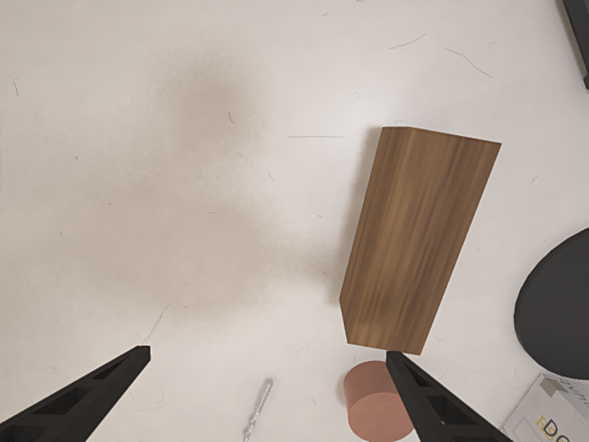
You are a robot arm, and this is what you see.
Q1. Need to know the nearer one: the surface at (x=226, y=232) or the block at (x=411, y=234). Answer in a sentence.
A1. It looks like the block at (x=411, y=234) is nearer.

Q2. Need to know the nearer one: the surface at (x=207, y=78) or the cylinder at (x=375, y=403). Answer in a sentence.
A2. It looks like the surface at (x=207, y=78) is nearer.

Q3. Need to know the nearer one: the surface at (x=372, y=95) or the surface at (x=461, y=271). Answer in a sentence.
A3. It looks like the surface at (x=372, y=95) is nearer.

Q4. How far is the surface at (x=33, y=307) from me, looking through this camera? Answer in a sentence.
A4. I'd say 173 mm.

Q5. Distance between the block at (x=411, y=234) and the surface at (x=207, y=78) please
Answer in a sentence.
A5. It comes to 112 mm.

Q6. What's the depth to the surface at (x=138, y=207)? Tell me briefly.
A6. Around 151 mm.

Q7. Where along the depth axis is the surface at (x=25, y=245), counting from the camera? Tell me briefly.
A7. About 161 mm from the camera.

